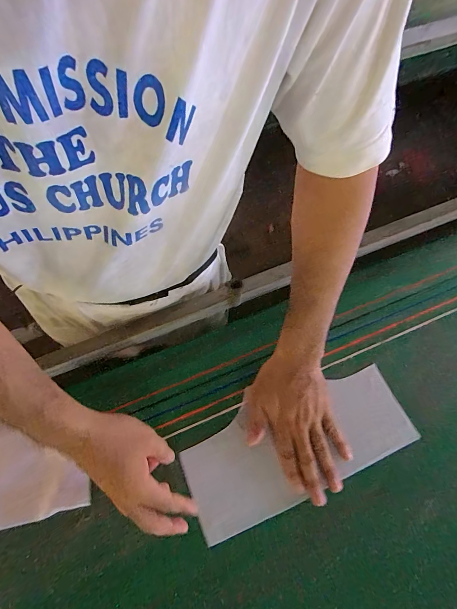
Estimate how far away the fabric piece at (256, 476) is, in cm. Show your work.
Endpoints: (192, 496), (393, 394)
True span ≈ 30.3 cm
Span in the image = √((393 − 192)² + (496 − 394)²) = 225 px
Focal length ≈ 320 px
Depth = focal length × true span / span in the image = 320 × 30.3 / 225 = 43.1 cm
